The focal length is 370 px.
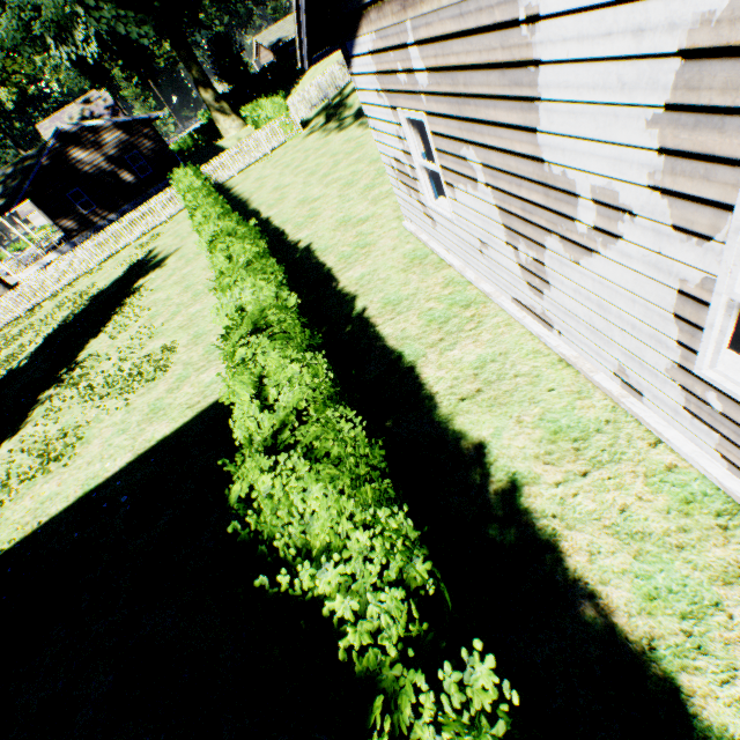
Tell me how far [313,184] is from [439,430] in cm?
1323

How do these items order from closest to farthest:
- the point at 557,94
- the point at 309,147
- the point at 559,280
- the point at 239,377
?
the point at 557,94 < the point at 559,280 < the point at 239,377 < the point at 309,147

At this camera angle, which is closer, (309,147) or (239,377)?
(239,377)

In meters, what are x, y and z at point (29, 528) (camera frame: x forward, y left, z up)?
(7.14, 6.57, -3.07)

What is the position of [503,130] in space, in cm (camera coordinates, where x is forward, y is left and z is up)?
(347, -125, 225)

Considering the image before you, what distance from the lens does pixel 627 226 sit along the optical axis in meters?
2.71

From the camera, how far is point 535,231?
3865mm

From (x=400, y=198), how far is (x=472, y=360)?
15.3 ft

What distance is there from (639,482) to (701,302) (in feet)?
6.01

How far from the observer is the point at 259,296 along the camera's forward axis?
18.5 ft

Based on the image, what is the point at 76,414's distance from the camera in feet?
31.8

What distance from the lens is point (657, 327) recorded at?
2.97 m

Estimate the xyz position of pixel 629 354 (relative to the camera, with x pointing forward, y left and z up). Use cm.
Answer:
(349, -245, 15)

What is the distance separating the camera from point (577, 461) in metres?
3.81

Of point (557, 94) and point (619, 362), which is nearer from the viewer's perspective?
point (557, 94)

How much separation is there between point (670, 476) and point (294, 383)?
364 cm

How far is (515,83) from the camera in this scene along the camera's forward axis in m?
3.01

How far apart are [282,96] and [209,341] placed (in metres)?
20.2

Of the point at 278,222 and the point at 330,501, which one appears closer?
the point at 330,501

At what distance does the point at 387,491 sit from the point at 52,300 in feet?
88.1

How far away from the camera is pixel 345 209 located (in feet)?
37.4

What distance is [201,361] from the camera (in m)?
8.74

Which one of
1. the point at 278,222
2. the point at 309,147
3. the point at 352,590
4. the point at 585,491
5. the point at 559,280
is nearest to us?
the point at 352,590
